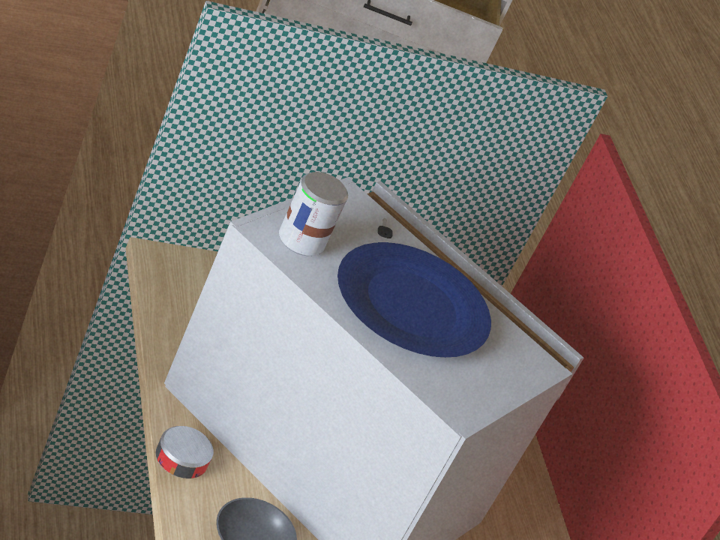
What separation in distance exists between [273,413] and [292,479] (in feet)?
0.354

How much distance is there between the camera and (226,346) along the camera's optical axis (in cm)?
258.3

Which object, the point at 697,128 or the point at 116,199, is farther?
the point at 697,128

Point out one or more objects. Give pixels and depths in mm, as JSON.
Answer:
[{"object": "plate", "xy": [414, 299], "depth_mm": 2516}, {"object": "can", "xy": [184, 452], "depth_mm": 2560}]

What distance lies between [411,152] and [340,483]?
2.263 ft

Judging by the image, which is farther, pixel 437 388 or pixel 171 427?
pixel 171 427

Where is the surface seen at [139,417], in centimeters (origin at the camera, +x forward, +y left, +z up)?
(327.0, 43.3, -28.9)

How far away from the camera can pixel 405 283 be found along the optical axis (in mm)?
2539

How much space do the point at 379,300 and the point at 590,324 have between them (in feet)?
1.928

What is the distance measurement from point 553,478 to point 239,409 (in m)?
0.663

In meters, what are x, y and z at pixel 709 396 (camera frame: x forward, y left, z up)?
(2.556, -0.535, -0.194)

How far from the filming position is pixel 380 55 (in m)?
2.784

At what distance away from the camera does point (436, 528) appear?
99.98 inches

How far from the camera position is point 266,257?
247.0 centimetres

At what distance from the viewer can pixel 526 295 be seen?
318.0 cm

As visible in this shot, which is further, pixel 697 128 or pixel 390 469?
pixel 697 128

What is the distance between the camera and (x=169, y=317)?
2.834 m

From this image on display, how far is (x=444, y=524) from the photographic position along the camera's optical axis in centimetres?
256.2
